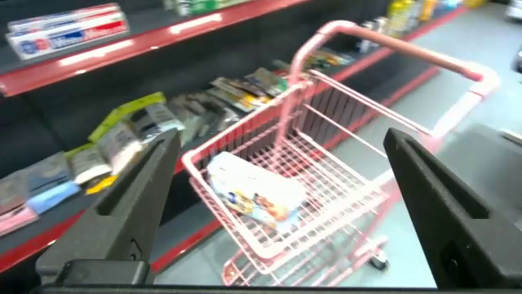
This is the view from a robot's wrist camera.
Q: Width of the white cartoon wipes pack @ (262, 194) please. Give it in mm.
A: about 109 mm
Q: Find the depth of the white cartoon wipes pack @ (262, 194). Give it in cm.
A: about 54.5 cm
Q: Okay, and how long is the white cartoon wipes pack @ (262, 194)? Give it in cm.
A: about 21.2 cm
